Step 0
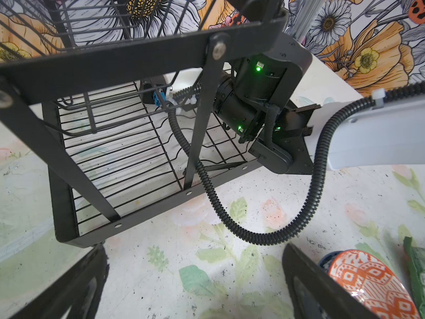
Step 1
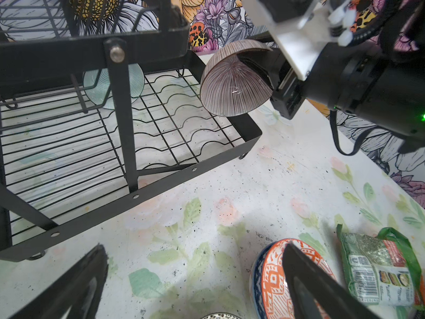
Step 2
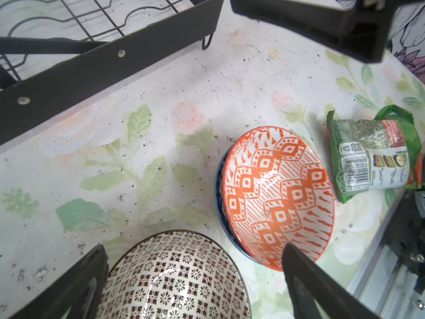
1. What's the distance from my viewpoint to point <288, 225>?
7.9 inches
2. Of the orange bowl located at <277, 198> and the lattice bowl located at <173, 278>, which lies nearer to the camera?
the lattice bowl
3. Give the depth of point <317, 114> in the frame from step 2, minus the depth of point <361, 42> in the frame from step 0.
-10.3 inches
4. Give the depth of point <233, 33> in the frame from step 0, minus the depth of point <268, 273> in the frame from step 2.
-4.8 inches
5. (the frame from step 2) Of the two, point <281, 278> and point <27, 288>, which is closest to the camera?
point <27, 288>
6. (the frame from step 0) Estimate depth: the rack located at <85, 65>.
2.7 inches
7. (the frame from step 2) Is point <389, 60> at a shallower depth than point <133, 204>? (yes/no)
no
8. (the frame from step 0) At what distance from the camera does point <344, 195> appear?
14.6 inches
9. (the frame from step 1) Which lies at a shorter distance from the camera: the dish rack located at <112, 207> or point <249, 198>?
the dish rack located at <112, 207>
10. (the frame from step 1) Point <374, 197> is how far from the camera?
18.0 inches
